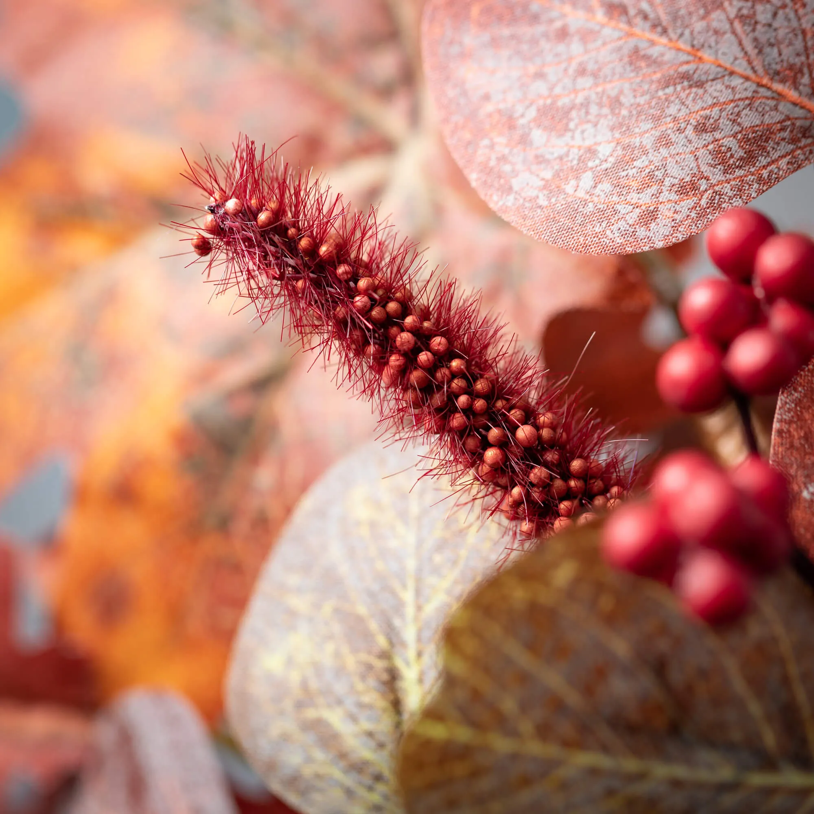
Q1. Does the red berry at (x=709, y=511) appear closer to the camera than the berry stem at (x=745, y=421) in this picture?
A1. yes

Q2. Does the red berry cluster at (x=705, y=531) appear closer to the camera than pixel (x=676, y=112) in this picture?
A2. yes

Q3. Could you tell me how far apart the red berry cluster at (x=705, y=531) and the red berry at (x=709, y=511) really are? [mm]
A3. roughly 3mm

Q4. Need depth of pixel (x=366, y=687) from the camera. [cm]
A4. roughly 26.4cm

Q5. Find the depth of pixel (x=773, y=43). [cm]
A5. roughly 23.4cm

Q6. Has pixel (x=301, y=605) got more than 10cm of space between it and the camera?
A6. yes

